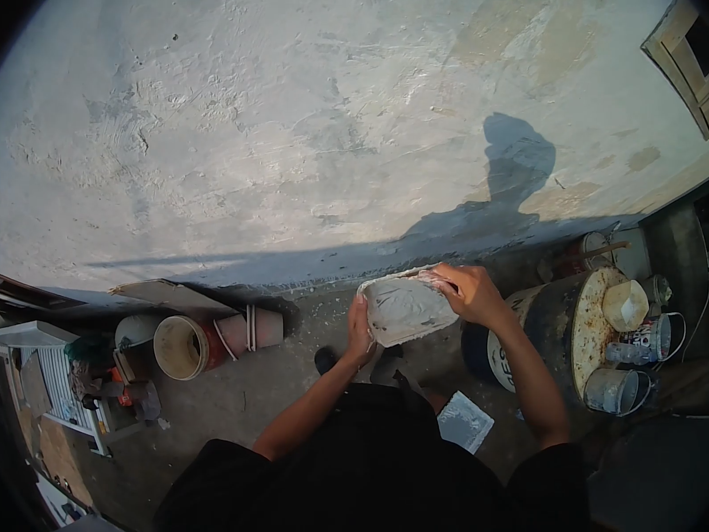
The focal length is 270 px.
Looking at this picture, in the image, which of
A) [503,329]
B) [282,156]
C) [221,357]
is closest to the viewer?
[503,329]

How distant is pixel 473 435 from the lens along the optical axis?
937 mm

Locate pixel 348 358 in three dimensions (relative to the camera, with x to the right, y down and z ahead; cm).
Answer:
(-1.1, 15.2, 42.8)

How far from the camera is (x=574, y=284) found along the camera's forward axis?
0.746 metres

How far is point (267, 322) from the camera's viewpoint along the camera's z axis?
130.5cm

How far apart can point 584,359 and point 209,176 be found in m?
1.131

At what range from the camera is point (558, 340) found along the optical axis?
69.5cm

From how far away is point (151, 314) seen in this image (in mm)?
1238

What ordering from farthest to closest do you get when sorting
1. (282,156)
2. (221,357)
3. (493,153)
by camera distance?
1. (221,357)
2. (493,153)
3. (282,156)

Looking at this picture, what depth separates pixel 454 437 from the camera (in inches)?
37.27

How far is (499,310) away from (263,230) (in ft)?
1.820

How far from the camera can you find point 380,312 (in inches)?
18.99

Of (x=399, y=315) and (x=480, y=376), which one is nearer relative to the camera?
(x=399, y=315)

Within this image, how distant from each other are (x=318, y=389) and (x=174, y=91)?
46.6 cm

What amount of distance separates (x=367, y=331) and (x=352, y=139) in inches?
11.81

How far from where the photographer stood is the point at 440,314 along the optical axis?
0.499 m

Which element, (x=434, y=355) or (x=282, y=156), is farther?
(x=434, y=355)

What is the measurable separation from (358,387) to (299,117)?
0.486 m

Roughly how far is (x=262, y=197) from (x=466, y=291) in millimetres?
404

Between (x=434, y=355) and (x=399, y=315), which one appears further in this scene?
(x=434, y=355)

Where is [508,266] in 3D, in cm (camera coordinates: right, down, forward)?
(102.9, 0.2, 161.3)

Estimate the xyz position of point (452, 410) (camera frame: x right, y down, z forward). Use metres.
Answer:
(0.401, 0.601, 0.960)

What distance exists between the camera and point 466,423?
0.947 metres
